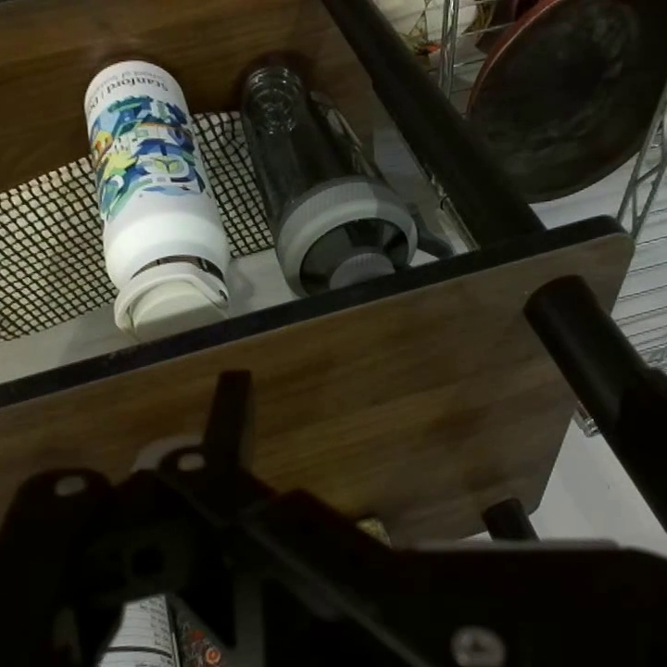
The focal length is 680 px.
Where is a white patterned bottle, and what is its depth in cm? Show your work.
Location: (164, 230)
Edge pixels: (99, 207), (208, 188)
Size in pixels = √((208 − 99)² + (207 − 188)²) = 111 px
Physical size ≈ 6.9 cm
Depth = focal length × physical size / size in pixels = 680 × 6.9 / 111 = 42.3 cm
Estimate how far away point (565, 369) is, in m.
0.284
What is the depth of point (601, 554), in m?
0.096
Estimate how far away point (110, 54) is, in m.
0.520
